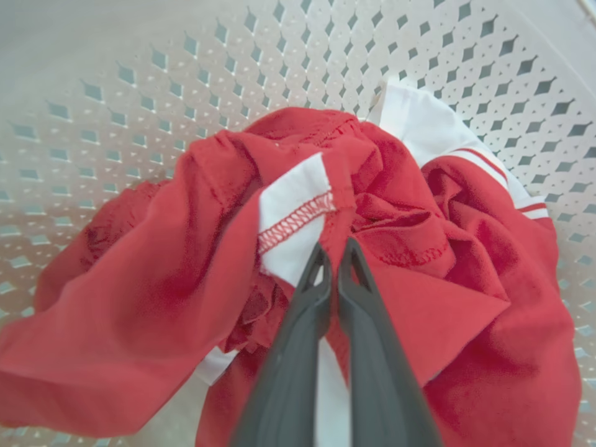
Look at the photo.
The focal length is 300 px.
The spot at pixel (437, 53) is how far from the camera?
Estimated at 0.159 m.

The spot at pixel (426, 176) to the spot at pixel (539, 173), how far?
I get 0.060 m.

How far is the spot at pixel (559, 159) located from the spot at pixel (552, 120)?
About 0.020 m apart.

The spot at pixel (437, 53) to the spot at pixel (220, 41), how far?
Roughly 0.113 m in a straight line.

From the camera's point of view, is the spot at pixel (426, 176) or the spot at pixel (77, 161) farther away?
That's the spot at pixel (426, 176).

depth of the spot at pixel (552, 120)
Roughly 0.131 m from the viewpoint.

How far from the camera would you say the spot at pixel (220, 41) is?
Its depth is about 0.129 m.

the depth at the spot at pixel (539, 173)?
0.146 m.

